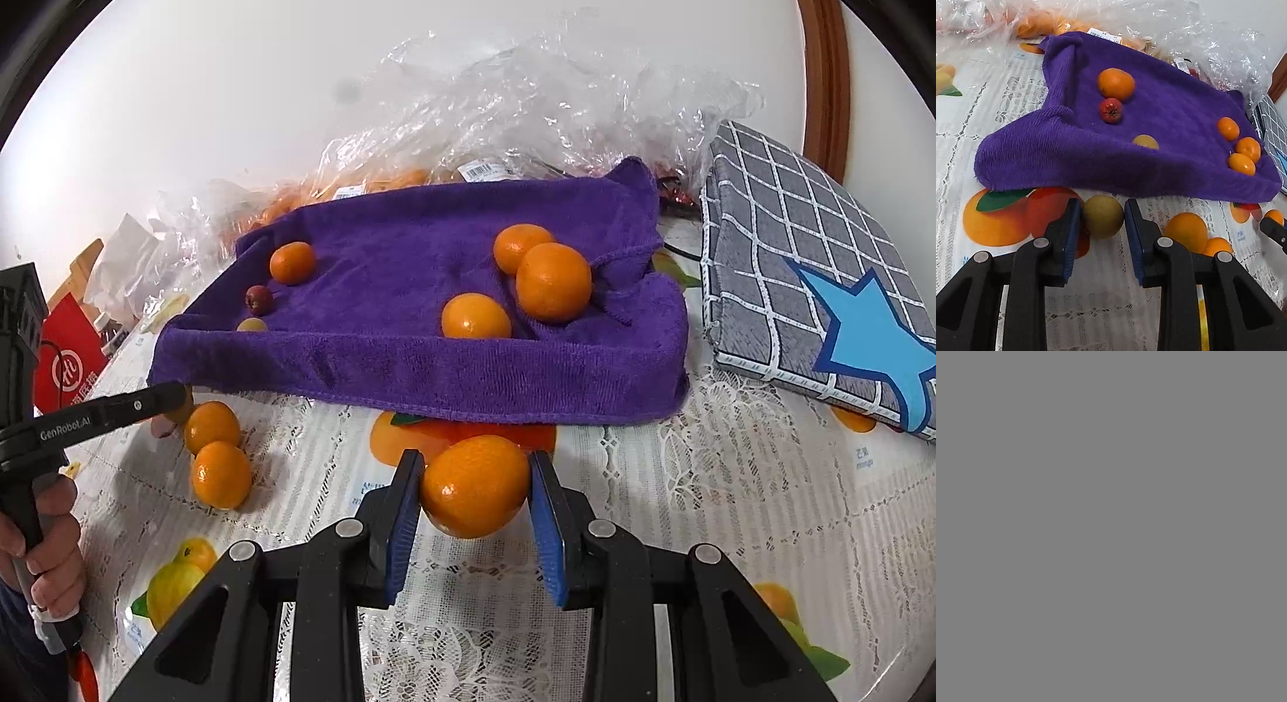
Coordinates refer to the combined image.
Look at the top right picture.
Between the small oranges at 1240,144 and the purple towel at 1170,129, the distance is 4.9 inches.
The red fruit at 1111,111 is roughly 0.8 inches across.
The distance from the yellow-green fruit at 1103,216 to the red fruit at 1111,111 is 4.1 inches.
The yellow-green fruit at 1103,216 is at a depth of 4.3 inches.
Looking at the red fruit at 1111,111 and the small oranges at 1240,144, the one further back is the small oranges.
